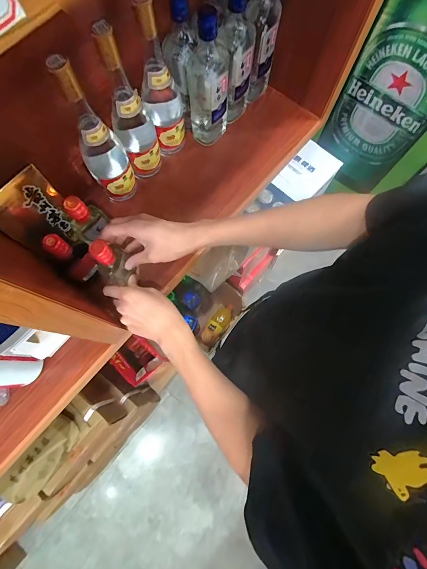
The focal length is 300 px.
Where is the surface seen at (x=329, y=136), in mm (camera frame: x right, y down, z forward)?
(533, -680, 1364)

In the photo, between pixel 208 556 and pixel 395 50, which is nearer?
pixel 395 50

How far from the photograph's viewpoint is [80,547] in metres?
1.324

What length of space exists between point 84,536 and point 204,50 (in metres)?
1.848

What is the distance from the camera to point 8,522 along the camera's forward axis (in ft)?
2.603

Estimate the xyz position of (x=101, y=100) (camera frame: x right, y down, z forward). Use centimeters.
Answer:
(-17.9, -29.4, 47.3)

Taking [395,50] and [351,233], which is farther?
[395,50]

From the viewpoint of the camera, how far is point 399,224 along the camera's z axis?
0.350m

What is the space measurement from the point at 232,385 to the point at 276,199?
2.518ft

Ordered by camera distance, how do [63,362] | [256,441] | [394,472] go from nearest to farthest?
[394,472] → [256,441] → [63,362]

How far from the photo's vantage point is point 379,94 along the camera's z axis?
111.0 cm

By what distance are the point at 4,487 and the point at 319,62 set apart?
1219 mm

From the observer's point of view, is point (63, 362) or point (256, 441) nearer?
point (256, 441)

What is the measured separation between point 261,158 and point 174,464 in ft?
4.807

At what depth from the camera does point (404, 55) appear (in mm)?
964

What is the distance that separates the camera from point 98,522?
139.9cm

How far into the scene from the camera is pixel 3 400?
1.694 feet

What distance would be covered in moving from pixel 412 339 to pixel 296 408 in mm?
154

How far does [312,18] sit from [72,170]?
551 millimetres

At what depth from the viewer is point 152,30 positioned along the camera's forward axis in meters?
0.428

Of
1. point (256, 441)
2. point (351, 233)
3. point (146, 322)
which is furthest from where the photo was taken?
point (146, 322)

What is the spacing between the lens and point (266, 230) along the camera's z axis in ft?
1.431

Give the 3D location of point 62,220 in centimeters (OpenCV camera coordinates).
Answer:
(-24.0, -10.2, 47.1)
